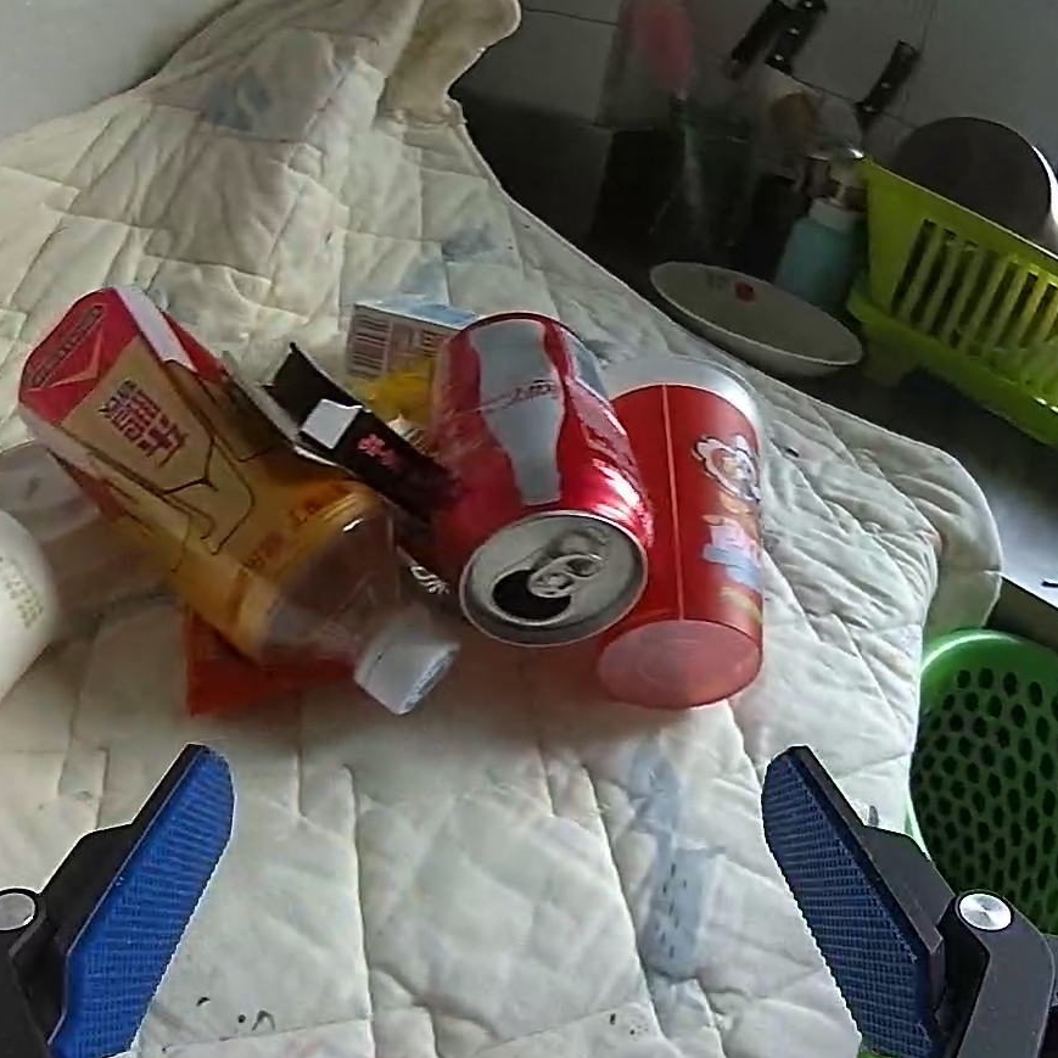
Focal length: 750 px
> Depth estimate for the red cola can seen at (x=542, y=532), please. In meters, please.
That's 0.203 m.
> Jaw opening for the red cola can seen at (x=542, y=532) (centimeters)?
5.4 cm or so.
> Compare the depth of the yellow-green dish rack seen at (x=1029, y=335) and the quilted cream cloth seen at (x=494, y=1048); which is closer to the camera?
The quilted cream cloth is nearer.
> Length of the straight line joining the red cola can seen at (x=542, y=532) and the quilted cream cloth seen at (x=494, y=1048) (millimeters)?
It comes to 140 mm.
